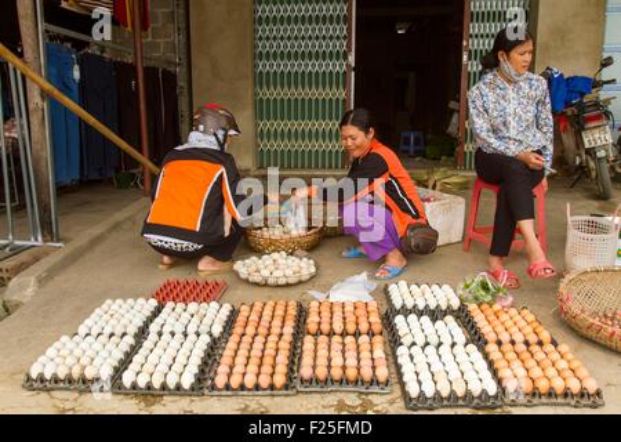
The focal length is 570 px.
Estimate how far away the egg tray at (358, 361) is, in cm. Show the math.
Opposite edges: (298, 363), (388, 364)
Actual span ≈ 36.6 cm
Span in pixels = sqrt((388 - 298)^2 + (364 - 363)^2) = 90 px
Distance from the camera = focal length * actual span / span in pixels = 570 * 36.6 / 90 = 231.8 cm
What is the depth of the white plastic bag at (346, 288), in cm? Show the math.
Opposite edges: (317, 299), (374, 280)
Actual span ≈ 34.8 cm
Span in pixels = sqrt((374 - 317)^2 + (299 - 280)^2) = 60 px
Distance from the camera = focal length * actual span / span in pixels = 570 * 34.8 / 60 = 330.6 cm
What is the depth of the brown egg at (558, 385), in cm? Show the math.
Opposite edges: (557, 375), (557, 394)
Actual span ≈ 7.4 cm
Span in pixels = 394 - 375 = 19 px
Distance from the camera = focal length * actual span / span in pixels = 570 * 7.4 / 19 = 222.0 cm
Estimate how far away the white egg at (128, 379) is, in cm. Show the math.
Opposite edges: (128, 369), (128, 388)
Actual span ≈ 7.8 cm
Span in pixels = 388 - 369 = 19 px
Distance from the camera = focal length * actual span / span in pixels = 570 * 7.8 / 19 = 234.0 cm
